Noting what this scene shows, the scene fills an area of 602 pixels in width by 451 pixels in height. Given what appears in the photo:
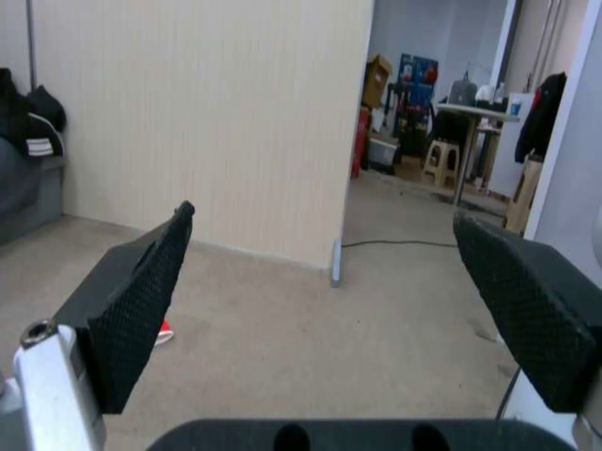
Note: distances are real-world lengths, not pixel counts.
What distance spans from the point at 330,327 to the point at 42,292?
0.853 meters

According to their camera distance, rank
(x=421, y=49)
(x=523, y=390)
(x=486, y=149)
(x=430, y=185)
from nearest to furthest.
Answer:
(x=523, y=390)
(x=430, y=185)
(x=486, y=149)
(x=421, y=49)

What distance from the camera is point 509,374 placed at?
935mm

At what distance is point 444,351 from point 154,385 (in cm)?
83.2

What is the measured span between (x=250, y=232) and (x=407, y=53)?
5.496 metres

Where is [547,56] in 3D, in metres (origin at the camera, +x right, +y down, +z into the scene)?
(3.297, -1.728, 4.173)

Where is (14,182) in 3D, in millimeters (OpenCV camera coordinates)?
(-973, -110, 1029)

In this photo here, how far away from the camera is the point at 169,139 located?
124.7 cm

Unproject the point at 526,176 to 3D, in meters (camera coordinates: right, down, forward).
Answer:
(1.666, -0.277, 2.305)

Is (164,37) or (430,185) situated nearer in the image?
(164,37)

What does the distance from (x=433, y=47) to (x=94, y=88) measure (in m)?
6.032

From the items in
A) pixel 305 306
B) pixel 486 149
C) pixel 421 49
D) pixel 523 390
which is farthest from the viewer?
pixel 421 49

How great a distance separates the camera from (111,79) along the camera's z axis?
3.945 feet

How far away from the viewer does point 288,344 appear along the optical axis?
0.882 metres

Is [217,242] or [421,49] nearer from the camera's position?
[217,242]

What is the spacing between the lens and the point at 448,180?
14.453 feet

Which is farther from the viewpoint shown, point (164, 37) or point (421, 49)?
point (421, 49)

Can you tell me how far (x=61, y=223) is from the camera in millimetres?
1254

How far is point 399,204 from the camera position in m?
2.658

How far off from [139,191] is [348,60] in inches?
37.15

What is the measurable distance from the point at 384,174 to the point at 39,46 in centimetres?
352.0

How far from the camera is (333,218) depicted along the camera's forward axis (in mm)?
1303

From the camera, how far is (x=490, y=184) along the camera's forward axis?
13.869 ft
